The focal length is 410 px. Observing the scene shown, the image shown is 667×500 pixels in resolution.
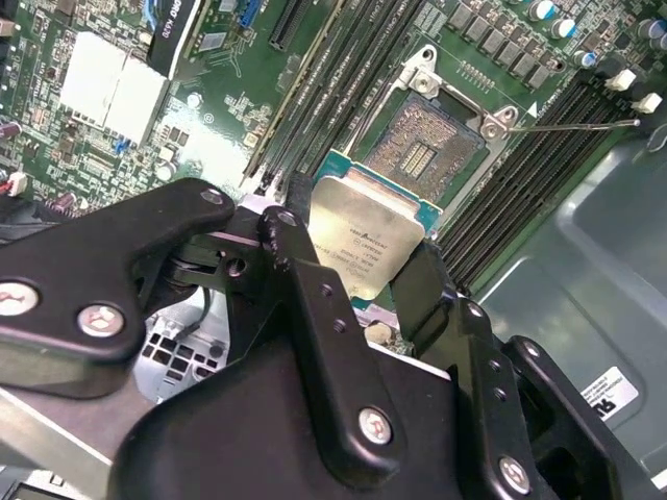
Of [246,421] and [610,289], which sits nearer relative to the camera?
[246,421]

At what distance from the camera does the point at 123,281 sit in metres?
0.068

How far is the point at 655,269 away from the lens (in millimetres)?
182

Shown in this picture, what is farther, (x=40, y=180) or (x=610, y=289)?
(x=40, y=180)

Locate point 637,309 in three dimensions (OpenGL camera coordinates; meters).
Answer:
(0.134, -0.027, -0.180)

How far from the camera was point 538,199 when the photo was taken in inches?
9.69

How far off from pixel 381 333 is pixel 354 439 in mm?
238

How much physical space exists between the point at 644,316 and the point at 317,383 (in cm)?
17.5

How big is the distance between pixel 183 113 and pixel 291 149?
0.062 meters

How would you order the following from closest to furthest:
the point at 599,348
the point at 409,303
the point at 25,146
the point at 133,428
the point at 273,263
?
the point at 133,428 → the point at 273,263 → the point at 409,303 → the point at 599,348 → the point at 25,146

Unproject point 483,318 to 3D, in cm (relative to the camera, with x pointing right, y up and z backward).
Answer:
(4.3, -2.0, -11.8)

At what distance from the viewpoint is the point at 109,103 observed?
0.707ft

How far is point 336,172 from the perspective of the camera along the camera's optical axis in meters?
0.135

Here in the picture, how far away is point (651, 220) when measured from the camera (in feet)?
0.644

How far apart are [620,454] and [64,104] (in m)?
0.276

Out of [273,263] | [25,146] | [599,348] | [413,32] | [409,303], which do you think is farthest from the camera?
[25,146]

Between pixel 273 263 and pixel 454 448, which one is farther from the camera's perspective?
pixel 273 263

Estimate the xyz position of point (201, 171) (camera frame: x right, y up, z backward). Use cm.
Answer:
(-7.6, 4.5, -24.1)

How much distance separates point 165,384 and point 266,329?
22.1 centimetres

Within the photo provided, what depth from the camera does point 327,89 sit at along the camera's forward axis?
218mm

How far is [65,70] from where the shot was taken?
21.4 centimetres

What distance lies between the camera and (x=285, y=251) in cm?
9.6

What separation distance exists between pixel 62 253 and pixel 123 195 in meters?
0.202
